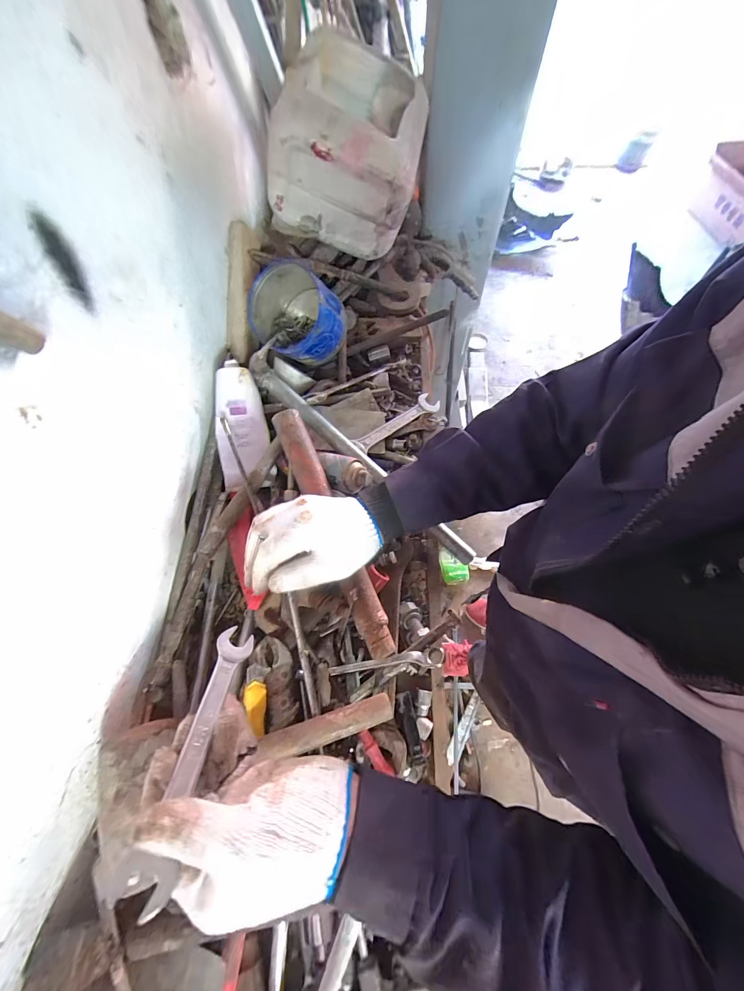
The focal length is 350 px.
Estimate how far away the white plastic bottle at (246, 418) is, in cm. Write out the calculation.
Endpoints: (225, 361), (248, 477)
Actual size ~ 18.1 cm
Size in the image = sqrt((248 - 225)**2 + (477 - 361)**2) = 118 px
Distance = focal length * actual size / size in the image = 350 * 18.1 / 118 = 53.7 cm
